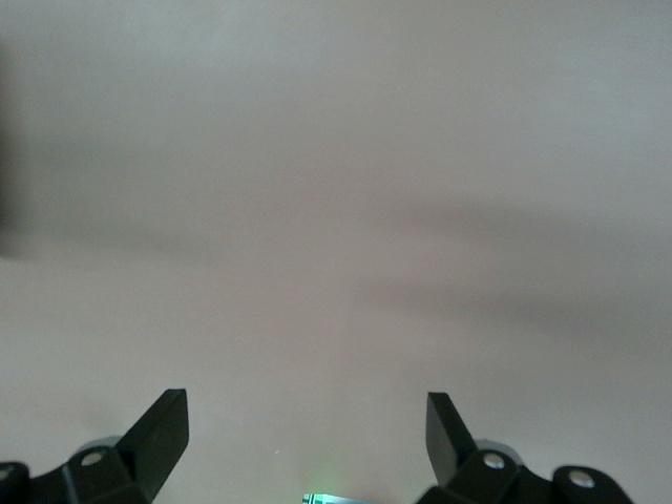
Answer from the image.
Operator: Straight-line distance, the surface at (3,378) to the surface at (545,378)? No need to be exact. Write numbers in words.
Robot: seventy-four centimetres
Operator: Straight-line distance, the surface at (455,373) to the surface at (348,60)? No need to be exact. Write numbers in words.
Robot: thirty-nine centimetres
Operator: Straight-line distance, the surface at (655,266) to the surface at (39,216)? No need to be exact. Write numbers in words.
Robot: seventy-two centimetres
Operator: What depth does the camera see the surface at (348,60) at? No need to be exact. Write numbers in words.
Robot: forty-one centimetres
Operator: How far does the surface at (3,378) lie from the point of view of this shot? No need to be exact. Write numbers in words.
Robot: fifty-seven centimetres
